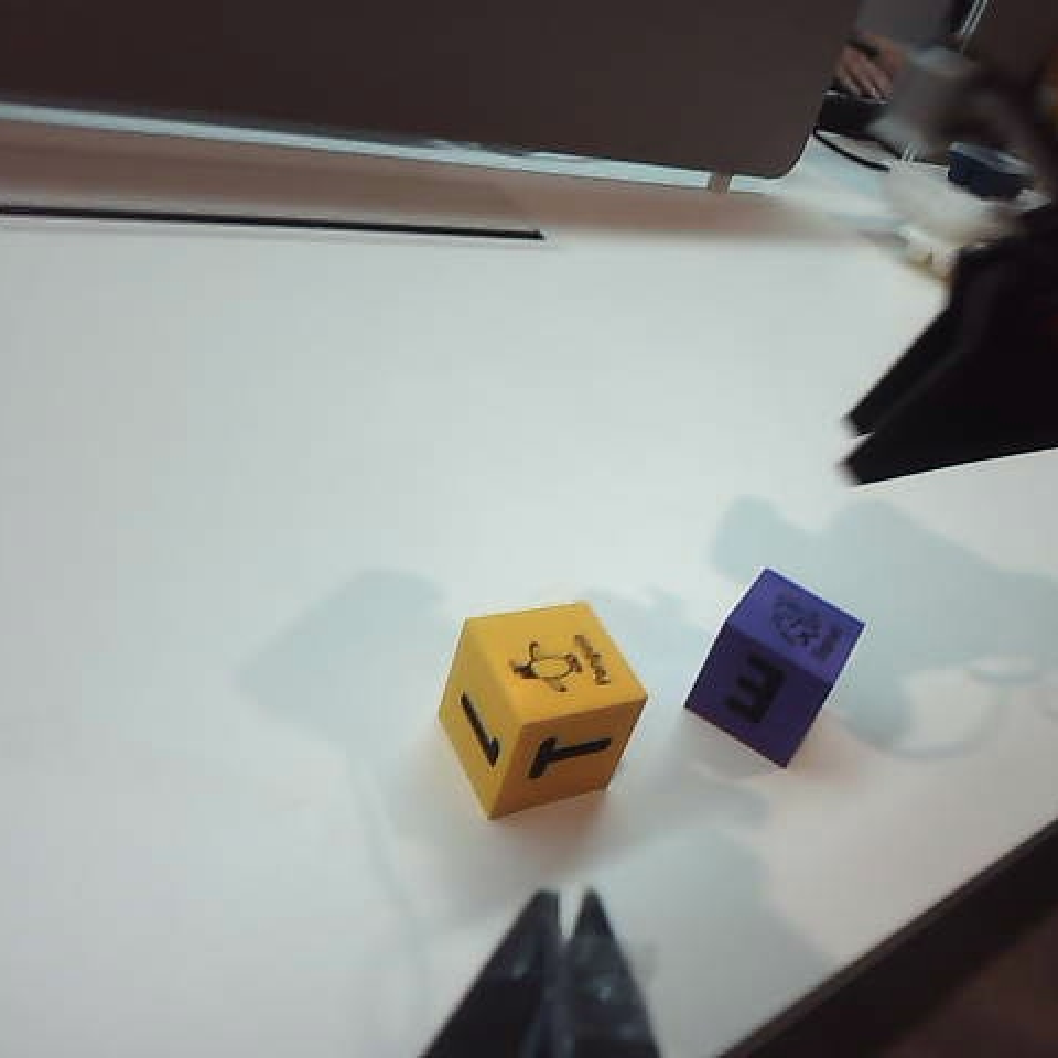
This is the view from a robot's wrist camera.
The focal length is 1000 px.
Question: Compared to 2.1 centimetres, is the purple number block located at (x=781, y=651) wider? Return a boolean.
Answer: true

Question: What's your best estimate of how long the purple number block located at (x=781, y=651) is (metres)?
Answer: 0.069 metres

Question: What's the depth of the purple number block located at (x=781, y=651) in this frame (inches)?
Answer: 15.7 inches

